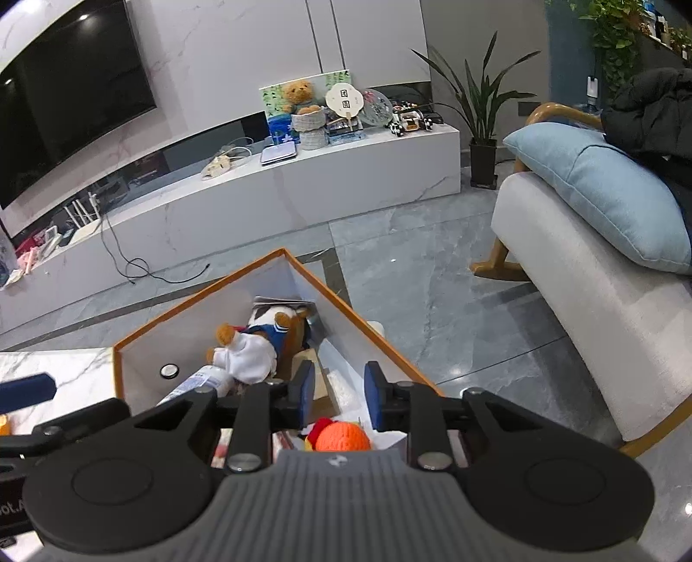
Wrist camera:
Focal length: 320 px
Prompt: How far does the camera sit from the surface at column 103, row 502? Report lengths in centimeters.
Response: 3.5 cm

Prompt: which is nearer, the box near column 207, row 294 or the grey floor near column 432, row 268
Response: the box

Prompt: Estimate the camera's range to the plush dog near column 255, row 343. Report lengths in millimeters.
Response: 270 mm

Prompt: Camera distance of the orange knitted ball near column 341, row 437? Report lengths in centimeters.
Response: 23.2 cm

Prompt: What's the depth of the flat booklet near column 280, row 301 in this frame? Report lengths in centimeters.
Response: 33.9 cm

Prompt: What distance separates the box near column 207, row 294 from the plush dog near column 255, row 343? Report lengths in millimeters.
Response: 83 mm

